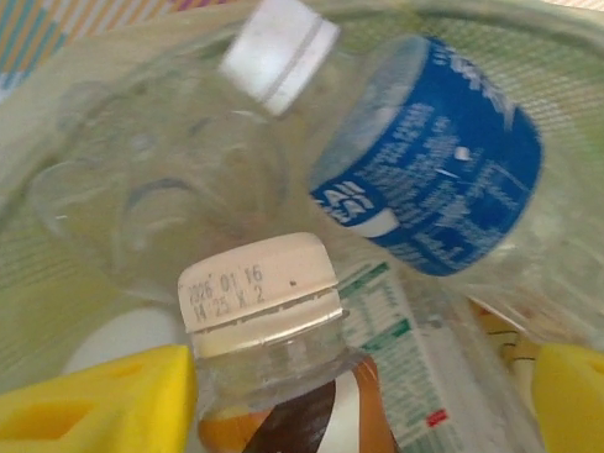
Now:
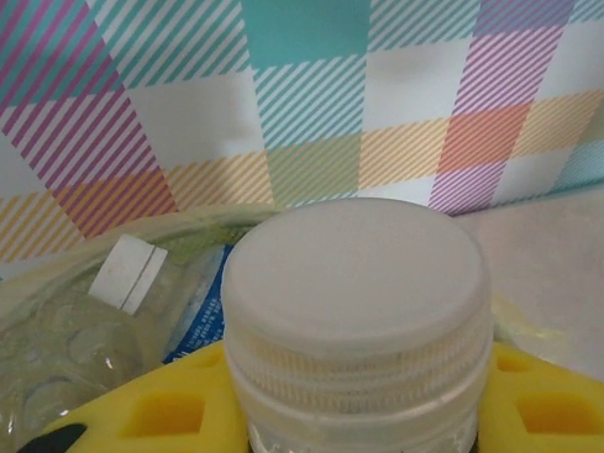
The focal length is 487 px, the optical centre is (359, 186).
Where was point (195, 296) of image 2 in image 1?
[383, 99]
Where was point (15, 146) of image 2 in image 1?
out of view
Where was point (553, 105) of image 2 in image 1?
out of view
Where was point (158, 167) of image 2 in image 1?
out of view
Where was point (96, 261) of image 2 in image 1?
[229, 32]
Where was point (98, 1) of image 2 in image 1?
out of view
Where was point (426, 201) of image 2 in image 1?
hidden
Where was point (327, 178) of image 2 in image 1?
hidden
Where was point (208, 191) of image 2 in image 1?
hidden
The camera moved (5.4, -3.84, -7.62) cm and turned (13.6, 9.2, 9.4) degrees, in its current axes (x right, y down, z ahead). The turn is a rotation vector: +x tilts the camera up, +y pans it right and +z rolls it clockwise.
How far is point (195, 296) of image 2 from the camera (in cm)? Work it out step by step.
Match in image 1: (383, 99)
Lens distortion: small
With the camera's turn undone = (383, 99) rotated by (-13.6, -9.2, -9.4) degrees = (300, 219)
Disparity in x = 300 - 195 = 105 px
Pixels from centre = 300 - 359 = -59 px
Depth = (focal length × move right - pixels from centre × move ahead) / disparity = (487 × 5.4 - (-59) × (-7.62)) / 105 = (2629.8 - 449.58) / 105 = 2180.22 / 105 = 20.8 cm
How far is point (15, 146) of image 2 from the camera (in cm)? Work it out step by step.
Match in image 1: out of view, so can't triangulate
Depth by eye ≈ 34.4 cm
